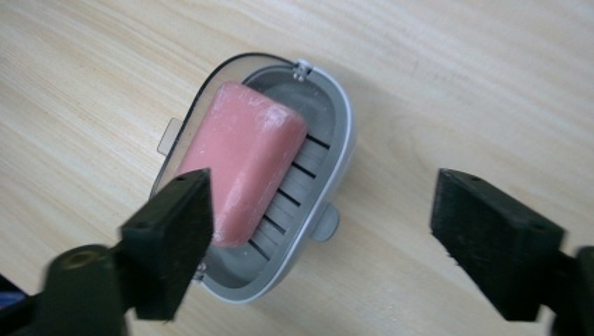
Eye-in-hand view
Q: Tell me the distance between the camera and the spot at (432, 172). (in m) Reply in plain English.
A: It's roughly 0.189 metres from the lens.
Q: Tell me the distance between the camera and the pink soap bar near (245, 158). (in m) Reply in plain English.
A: It's roughly 0.155 metres from the lens.
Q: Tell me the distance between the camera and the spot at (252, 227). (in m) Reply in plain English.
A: It's roughly 0.164 metres from the lens.
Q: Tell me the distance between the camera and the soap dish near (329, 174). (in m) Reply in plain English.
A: It's roughly 0.156 metres from the lens.
